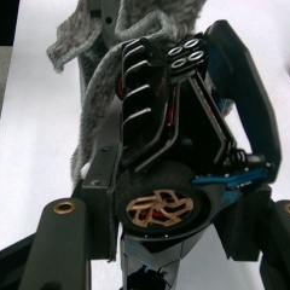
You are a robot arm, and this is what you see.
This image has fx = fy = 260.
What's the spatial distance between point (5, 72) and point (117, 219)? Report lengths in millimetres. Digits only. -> 1521
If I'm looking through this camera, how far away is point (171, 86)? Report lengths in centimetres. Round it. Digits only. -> 8
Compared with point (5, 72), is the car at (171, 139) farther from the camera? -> No
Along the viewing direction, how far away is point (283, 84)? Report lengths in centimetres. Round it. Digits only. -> 29
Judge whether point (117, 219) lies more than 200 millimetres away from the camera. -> No
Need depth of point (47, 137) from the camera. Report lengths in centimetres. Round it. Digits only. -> 24
